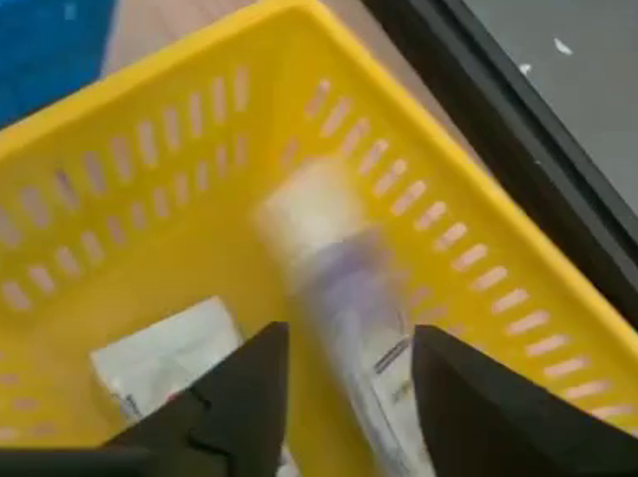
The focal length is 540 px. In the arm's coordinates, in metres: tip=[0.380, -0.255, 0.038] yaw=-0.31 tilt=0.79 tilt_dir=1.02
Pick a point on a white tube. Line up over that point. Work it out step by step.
White tube: at (341, 308)
Going straight down, the gripper lands at: (313, 378)
Gap right in the picture ≈ 0.005 m
Gap up in the picture ≈ 0.016 m
Picture right, in the arm's axes = (cos(yaw), sin(yaw)) = (cos(-0.31), sin(-0.31)) = (0.952, -0.305)
Picture up, in the arm's axes = (-sin(yaw), cos(yaw)) = (0.305, 0.952)
Move = gap right · picture right + gap up · picture up = 0.005 · (0.952, -0.305) + 0.016 · (0.305, 0.952) = (0.010, 0.014) m
Goal = tip + move = (0.380, -0.255) + (0.010, 0.014) = (0.390, -0.241) m
Distance to move = √(0.010² + 0.014²) = 0.017 m
Lined up to begin with (within 0.02 m)? 0.017 < 0.02, so yes
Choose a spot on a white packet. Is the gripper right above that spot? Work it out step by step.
White packet: at (161, 356)
Going straight down, the gripper lands at: (313, 378)
Gap right in the picture ≈ -0.040 m
Gap up in the picture ≈ 0.002 m
Picture right, in the arm's axes = (cos(yaw), sin(yaw)) = (cos(-0.31), sin(-0.31)) = (0.952, -0.305)
Picture up, in the arm's axes = (-sin(yaw), cos(yaw)) = (0.305, 0.952)
Move = gap right · picture right + gap up · picture up = -0.040 · (0.952, -0.305) + 0.002 · (0.305, 0.952) = (-0.037, 0.014) m
Goal = tip + move = (0.380, -0.255) + (-0.037, 0.014) = (0.343, -0.241) m
Distance to move = √((-0.037)² + 0.014²) = 0.040 m
Lined up (within 0.02 m)? 0.040 ≥ 0.02, so no
